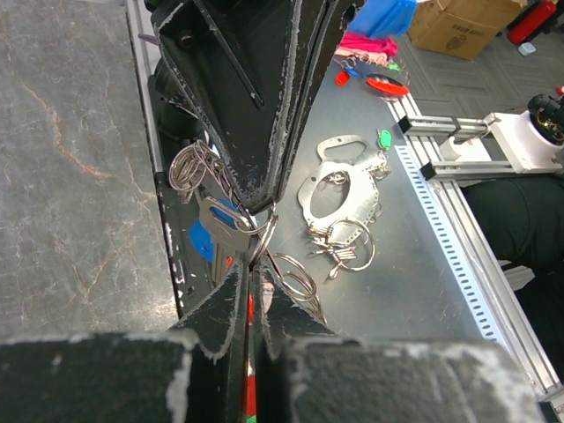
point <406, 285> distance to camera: 23.8 in
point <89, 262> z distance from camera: 16.6 in
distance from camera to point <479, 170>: 31.6 in
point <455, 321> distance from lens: 24.2 in
